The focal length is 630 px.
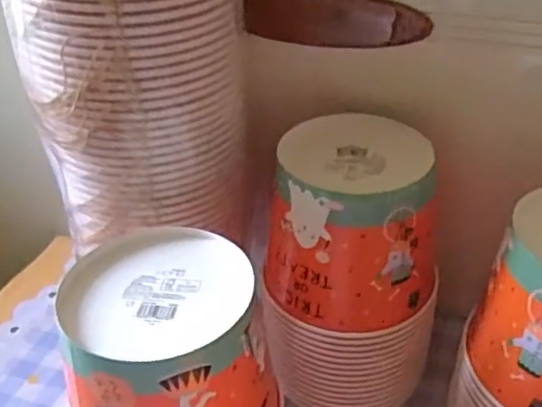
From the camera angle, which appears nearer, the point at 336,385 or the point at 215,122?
the point at 215,122

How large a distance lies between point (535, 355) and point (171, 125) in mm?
318

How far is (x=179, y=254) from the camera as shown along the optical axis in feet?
1.579

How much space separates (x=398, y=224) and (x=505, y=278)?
90 mm

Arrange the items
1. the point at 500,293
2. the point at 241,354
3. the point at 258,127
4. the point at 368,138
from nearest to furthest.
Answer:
the point at 241,354 → the point at 500,293 → the point at 368,138 → the point at 258,127

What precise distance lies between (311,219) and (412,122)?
0.887 feet

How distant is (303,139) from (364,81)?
0.190m

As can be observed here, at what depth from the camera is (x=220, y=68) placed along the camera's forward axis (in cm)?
49.4

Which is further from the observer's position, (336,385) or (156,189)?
(336,385)

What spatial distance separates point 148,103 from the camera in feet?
1.551

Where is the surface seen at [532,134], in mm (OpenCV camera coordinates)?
(291, -77, 684)

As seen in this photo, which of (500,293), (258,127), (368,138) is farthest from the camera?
(258,127)

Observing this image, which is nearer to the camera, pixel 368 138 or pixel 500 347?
pixel 500 347

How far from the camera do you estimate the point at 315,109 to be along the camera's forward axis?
688mm

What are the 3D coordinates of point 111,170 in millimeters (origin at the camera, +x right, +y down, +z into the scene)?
(-123, -26, 504)

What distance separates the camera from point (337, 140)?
55.1 centimetres

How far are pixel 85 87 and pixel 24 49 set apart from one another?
6.0 centimetres

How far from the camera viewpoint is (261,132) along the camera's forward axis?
2.155ft

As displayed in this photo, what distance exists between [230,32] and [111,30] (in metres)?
0.092

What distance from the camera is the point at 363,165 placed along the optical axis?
0.530 metres

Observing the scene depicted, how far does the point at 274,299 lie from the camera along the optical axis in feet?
1.898

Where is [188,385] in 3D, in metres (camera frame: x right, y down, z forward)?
(-0.051, 0.114, 0.403)

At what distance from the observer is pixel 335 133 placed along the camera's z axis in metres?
0.558
